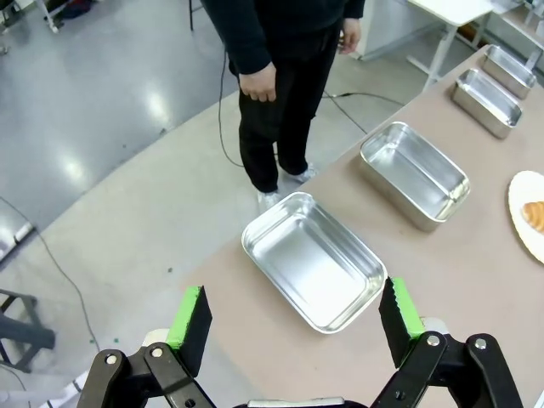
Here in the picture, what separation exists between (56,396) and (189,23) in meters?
2.901

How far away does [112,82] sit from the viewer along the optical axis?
78.87 inches

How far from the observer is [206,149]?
1.665 m

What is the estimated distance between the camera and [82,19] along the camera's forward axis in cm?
268.7

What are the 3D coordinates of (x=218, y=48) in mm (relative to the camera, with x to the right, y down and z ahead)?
(-408, -1231, 2126)

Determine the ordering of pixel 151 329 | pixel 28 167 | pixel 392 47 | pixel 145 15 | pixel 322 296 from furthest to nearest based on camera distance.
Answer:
pixel 145 15 > pixel 392 47 > pixel 28 167 > pixel 151 329 > pixel 322 296

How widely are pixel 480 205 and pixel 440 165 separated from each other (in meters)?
0.121

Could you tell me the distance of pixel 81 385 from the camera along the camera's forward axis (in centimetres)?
102.9

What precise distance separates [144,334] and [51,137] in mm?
1583

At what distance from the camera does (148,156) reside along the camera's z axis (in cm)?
165.9

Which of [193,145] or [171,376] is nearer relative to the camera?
[171,376]

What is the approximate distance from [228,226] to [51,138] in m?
1.522

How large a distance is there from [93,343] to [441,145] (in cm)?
151.5

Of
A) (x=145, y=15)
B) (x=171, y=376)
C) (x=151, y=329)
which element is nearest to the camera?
(x=171, y=376)

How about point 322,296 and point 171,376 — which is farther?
point 322,296

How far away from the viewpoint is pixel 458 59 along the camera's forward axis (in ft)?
7.028

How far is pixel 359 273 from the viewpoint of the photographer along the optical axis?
43.9cm

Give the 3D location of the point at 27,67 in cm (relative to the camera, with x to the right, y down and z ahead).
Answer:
(-258.9, -149.4, 226.7)

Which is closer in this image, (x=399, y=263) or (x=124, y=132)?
(x=399, y=263)

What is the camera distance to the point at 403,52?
2125mm

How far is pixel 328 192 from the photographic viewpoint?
19.99 inches

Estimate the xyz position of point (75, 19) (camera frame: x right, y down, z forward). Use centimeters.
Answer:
(-242.7, -233.6, 272.1)

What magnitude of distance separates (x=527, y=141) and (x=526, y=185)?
0.556ft
